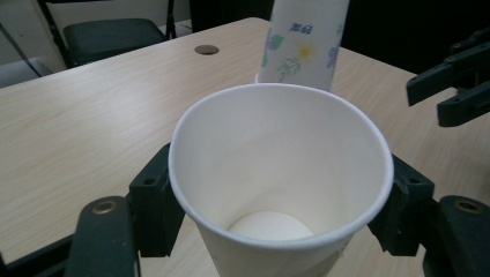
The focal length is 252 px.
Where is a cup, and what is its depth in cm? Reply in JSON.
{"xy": [278, 173], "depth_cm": 11.4}
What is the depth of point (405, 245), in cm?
7.2
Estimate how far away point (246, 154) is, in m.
0.104
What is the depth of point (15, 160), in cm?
26.8
